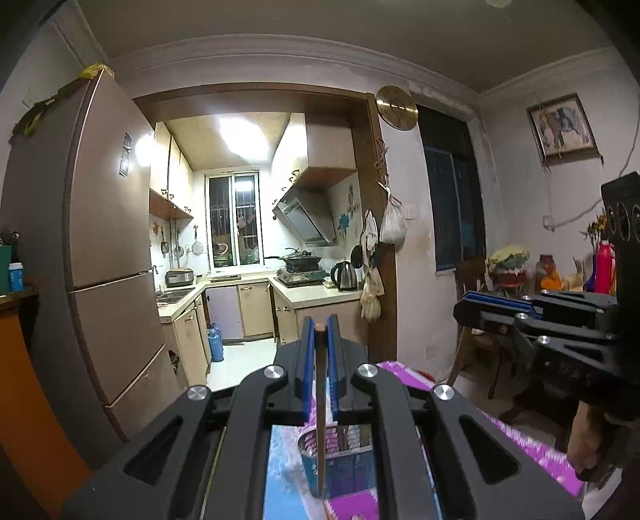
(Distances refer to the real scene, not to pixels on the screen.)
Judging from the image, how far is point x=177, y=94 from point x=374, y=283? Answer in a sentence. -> The vector from point x=177, y=94 to point x=374, y=283 has a length of 1.64 m.
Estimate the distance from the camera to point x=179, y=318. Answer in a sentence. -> Seen from the camera, point x=179, y=318 lies at a depth of 1.45 m.
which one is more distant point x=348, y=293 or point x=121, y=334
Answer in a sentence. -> Of point x=348, y=293 and point x=121, y=334, the one farther from the camera is point x=348, y=293.
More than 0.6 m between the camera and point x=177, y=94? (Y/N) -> Y
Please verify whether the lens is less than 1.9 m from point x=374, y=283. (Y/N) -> Y
